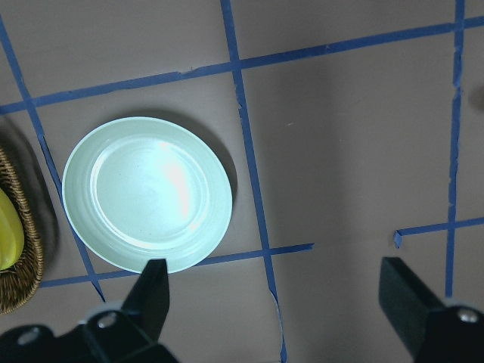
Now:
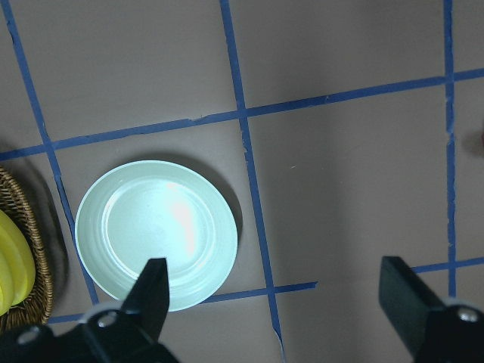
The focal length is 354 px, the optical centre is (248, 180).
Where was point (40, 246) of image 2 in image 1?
[26, 208]
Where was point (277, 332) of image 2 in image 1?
[273, 294]
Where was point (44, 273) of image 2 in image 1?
[33, 236]
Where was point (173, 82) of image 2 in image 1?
[160, 30]
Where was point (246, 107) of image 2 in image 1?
[240, 58]
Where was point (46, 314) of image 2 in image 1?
[38, 278]
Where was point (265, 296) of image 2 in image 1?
[261, 258]
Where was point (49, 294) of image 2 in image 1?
[39, 258]
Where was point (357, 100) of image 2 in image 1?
[359, 51]
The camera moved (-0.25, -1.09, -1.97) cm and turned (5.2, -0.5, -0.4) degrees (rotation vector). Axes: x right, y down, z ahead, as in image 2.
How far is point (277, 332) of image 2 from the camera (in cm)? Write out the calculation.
Same point in image 1: (273, 294)
Lens distortion: small
With the camera's turn undone = (273, 294) rotated by (-5.2, 0.5, 0.4) degrees = (276, 331)
Shift in x = 276 - 277 = -1 px, too small to triangulate
Depth ≈ 48.9 cm
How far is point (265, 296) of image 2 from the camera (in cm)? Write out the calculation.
Same point in image 1: (261, 258)
Lens distortion: small
With the camera's turn undone = (261, 258) rotated by (-5.2, 0.5, 0.4) degrees = (264, 293)
Shift in y = 293 - 296 = -3 px, too small to triangulate
Depth ≈ 47.5 cm
